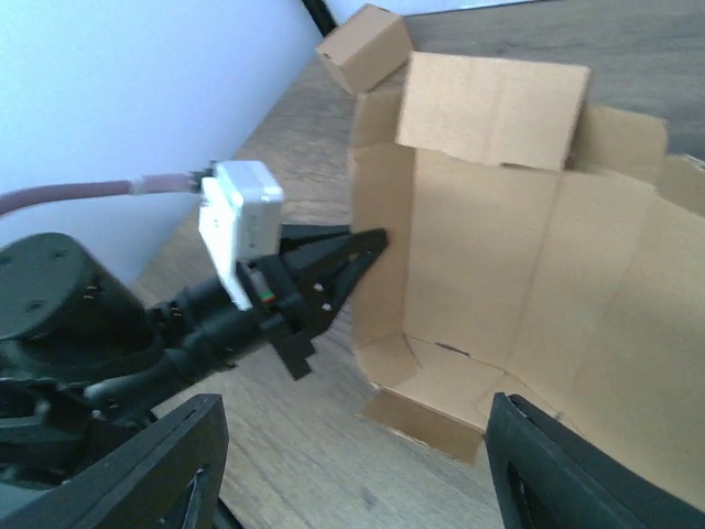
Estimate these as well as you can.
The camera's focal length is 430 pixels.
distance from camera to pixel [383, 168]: 28.1 cm.
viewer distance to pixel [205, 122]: 76.2 cm.
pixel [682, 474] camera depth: 22.8 cm.
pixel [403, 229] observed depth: 31.6 cm.
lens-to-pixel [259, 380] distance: 45.8 cm.
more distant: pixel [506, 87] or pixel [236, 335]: Pixel [236, 335].
